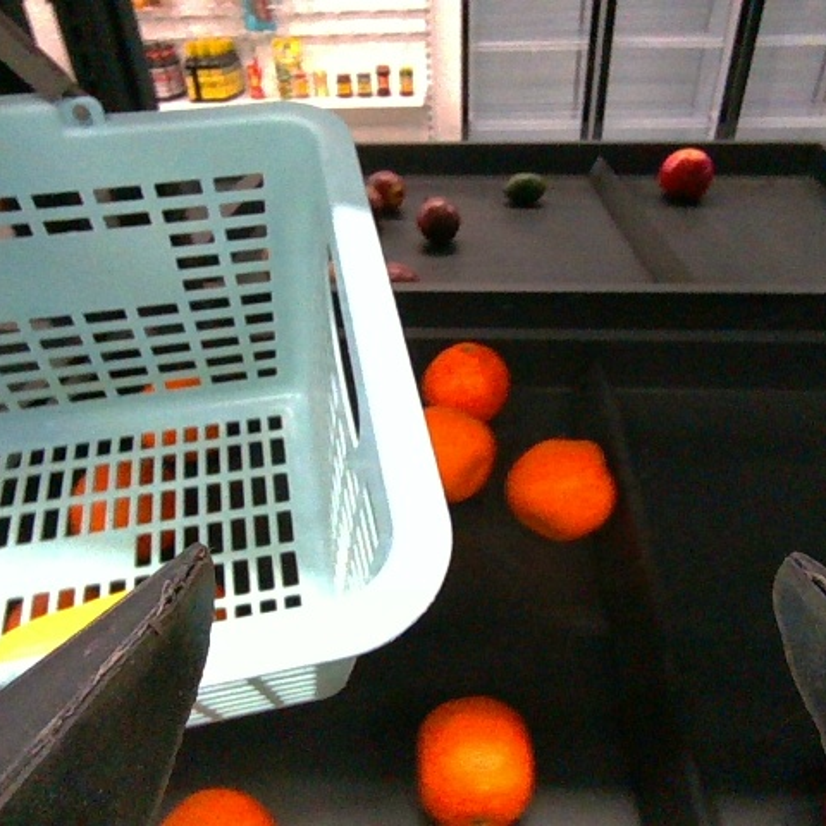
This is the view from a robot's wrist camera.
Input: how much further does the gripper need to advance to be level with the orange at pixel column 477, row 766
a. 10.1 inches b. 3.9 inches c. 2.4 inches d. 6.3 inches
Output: d. 6.3 inches
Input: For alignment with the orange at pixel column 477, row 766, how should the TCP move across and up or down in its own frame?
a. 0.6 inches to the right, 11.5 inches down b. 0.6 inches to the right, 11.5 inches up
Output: a. 0.6 inches to the right, 11.5 inches down
